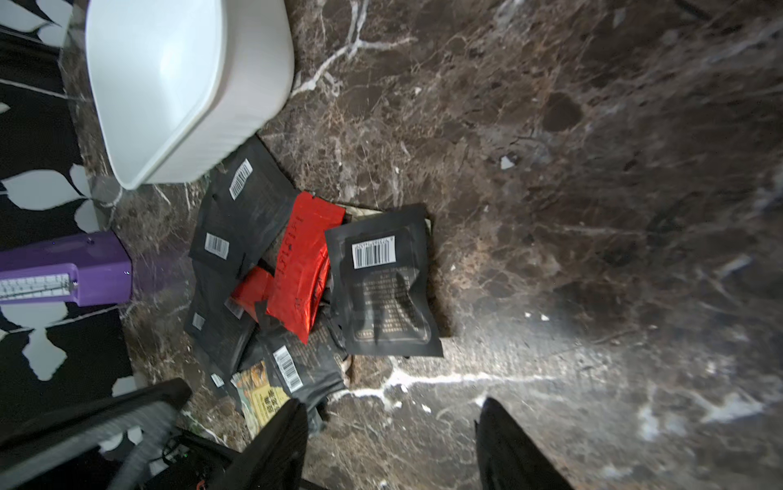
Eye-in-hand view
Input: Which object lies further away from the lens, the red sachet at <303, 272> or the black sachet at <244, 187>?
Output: Comparing how far the red sachet at <303, 272> and the black sachet at <244, 187> are from the camera, the farther is the black sachet.
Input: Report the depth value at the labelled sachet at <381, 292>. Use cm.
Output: From the lens, the labelled sachet at <381, 292> is about 18.6 centimeters away.
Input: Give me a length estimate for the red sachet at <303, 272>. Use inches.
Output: The physical length of the red sachet at <303, 272> comes to roughly 4.3 inches.
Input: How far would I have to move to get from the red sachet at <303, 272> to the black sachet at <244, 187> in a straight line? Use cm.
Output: Measured in 3D, the distance from the red sachet at <303, 272> to the black sachet at <244, 187> is 10.4 centimeters.
